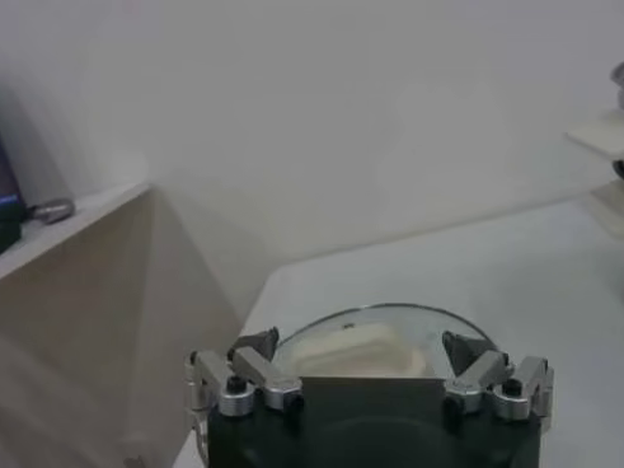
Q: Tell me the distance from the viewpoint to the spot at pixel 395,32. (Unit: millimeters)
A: Approximately 572 millimeters
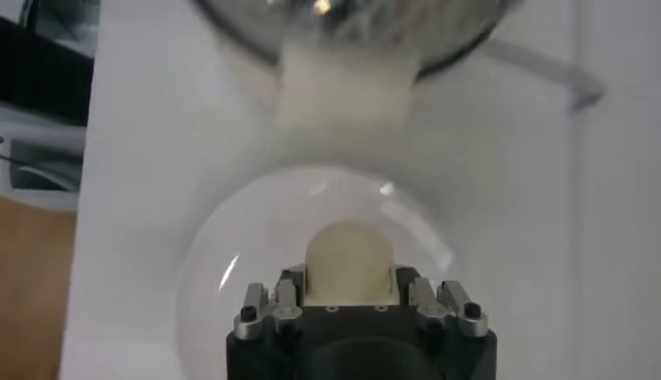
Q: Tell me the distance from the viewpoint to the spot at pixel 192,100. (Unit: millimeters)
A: Approximately 382 millimeters
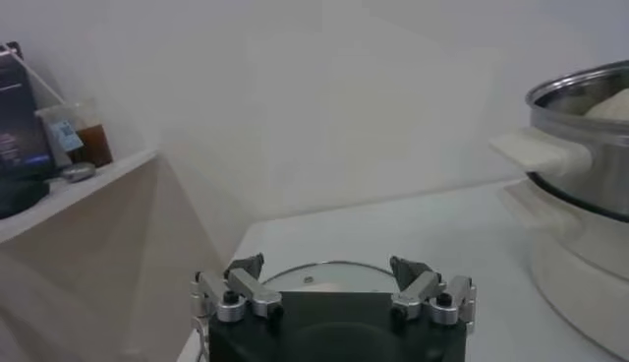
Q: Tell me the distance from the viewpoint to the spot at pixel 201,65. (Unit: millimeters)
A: Approximately 621 millimeters
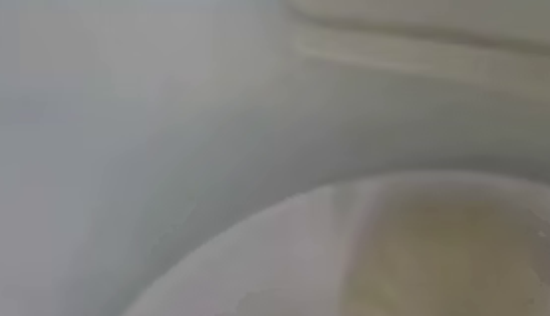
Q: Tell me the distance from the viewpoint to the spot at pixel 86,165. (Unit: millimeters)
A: Approximately 291 millimeters
